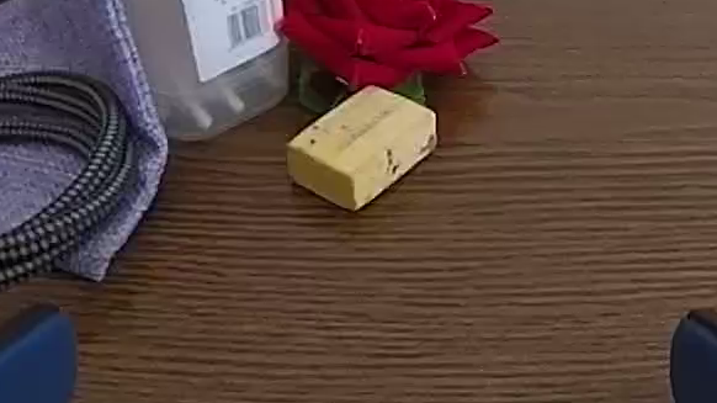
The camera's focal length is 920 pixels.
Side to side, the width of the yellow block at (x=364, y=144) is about 2.4 centimetres.
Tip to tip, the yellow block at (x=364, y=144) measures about 3.5 centimetres.
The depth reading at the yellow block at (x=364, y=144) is 21.6 centimetres.
